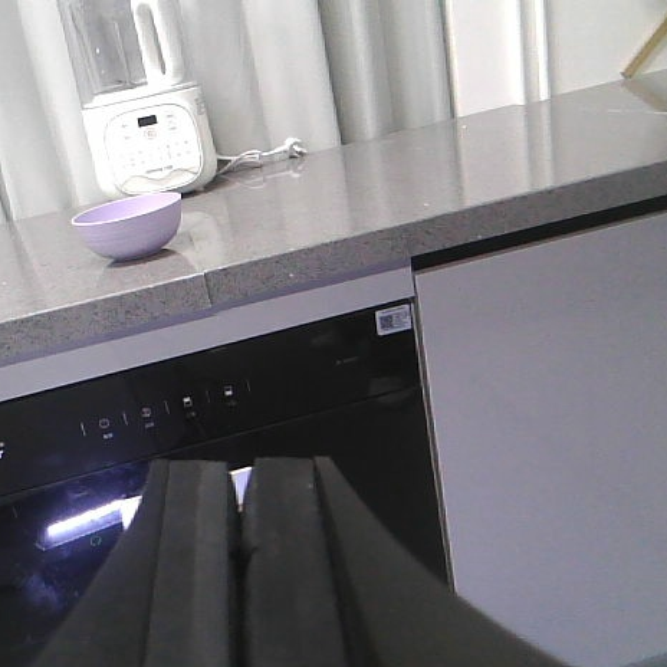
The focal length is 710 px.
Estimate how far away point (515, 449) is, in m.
0.869
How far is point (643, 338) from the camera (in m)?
0.846
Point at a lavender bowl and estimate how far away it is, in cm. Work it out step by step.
Location: (127, 229)
Edges: (84, 239), (180, 215)
Size in pixels = sqrt((180 - 84)**2 + (239 - 215)**2) = 99 px
Actual size ~ 11.4 cm
Depth = focal length * actual size / size in pixels = 710 * 11.4 / 99 = 81.8 cm
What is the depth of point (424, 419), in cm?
84.4
